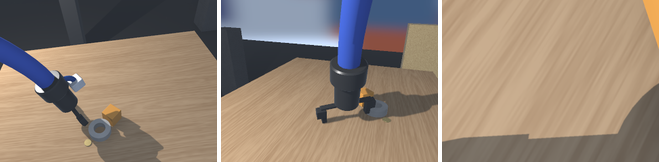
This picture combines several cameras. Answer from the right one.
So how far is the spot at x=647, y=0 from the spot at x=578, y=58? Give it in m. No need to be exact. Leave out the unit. 0.04
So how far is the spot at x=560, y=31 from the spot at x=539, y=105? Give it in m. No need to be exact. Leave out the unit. 0.03
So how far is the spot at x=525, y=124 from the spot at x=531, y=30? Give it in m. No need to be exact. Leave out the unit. 0.04
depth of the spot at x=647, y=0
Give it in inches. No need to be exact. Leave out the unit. 4
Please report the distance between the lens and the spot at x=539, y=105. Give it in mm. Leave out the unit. 105
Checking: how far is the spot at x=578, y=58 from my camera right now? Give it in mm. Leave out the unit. 110
